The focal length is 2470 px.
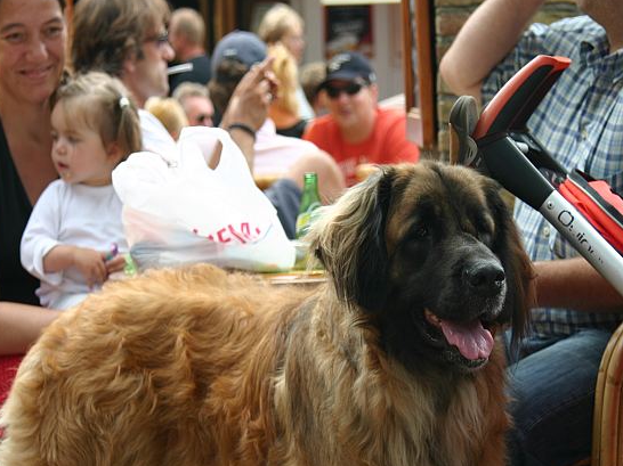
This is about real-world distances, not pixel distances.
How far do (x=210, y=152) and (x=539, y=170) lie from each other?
8.84 feet

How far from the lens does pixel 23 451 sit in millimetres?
6416

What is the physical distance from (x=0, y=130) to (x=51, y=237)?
0.58 metres

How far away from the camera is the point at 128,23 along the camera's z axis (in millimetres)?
10734

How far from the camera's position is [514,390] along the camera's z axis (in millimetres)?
6548

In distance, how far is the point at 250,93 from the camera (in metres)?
10.6

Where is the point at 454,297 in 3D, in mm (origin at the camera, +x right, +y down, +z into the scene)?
(299, 136, 5156)

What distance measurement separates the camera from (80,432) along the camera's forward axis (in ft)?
20.5

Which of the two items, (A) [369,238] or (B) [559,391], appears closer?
(A) [369,238]

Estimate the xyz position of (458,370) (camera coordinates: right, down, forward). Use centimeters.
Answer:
(32, 30, 544)

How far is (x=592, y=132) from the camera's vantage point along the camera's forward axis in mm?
7007

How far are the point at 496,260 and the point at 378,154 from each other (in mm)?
9974

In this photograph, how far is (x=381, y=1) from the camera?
20.3m

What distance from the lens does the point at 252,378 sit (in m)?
5.89

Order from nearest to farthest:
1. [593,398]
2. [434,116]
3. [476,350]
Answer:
[476,350] → [593,398] → [434,116]

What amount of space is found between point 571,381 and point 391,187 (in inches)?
48.0

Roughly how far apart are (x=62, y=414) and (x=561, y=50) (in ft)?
7.57

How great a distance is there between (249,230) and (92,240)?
961 millimetres

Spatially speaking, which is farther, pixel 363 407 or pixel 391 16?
pixel 391 16

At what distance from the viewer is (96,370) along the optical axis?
20.5 ft

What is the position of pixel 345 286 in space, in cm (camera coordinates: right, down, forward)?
(7, 12, 533)

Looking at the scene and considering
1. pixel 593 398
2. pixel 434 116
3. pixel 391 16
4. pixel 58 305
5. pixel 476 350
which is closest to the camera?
pixel 476 350

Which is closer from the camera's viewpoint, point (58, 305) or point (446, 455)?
point (446, 455)
